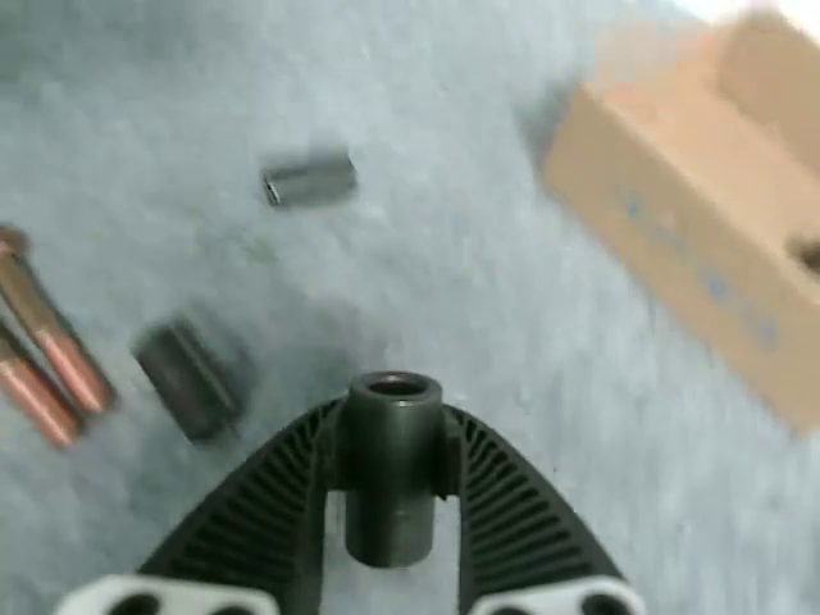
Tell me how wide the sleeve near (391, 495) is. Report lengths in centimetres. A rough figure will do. 2
